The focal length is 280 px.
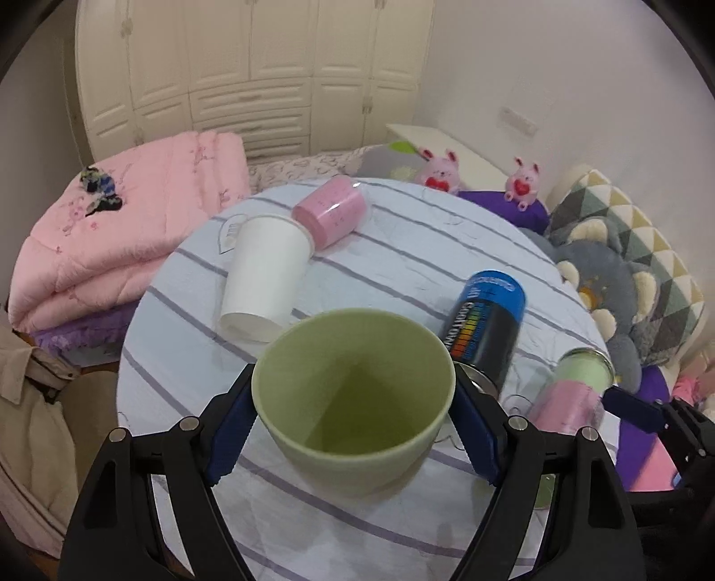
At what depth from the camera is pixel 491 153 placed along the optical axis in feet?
3.979

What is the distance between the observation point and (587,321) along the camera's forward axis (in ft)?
0.878

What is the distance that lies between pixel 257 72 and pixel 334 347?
1.822 metres

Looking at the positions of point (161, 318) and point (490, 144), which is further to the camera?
point (490, 144)

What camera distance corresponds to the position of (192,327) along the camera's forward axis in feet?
0.715

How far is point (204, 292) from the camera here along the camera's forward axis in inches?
9.57

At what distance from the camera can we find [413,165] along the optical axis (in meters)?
1.077

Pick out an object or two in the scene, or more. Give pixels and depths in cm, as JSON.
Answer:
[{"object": "pink tub", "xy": [331, 210], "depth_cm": 26.8}, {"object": "white paper cup", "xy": [264, 277], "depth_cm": 19.6}, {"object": "pale green cup", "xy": [353, 402], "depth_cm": 14.8}, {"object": "round striped table", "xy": [402, 250], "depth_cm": 30.7}, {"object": "pink quilt", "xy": [125, 233], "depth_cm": 52.5}]

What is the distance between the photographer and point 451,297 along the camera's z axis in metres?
0.269

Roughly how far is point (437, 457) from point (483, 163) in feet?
4.858

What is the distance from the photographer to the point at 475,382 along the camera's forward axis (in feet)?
0.520

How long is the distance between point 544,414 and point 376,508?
0.134 meters

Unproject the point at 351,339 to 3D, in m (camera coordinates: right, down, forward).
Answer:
(0.000, 0.022, 0.132)

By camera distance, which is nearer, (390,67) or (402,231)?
(402,231)

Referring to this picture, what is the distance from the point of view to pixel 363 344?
0.436 feet

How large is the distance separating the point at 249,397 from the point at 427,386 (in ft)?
0.251

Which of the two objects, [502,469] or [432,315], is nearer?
[502,469]

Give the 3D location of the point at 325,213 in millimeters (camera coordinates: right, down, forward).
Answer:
(-25, -80, 265)
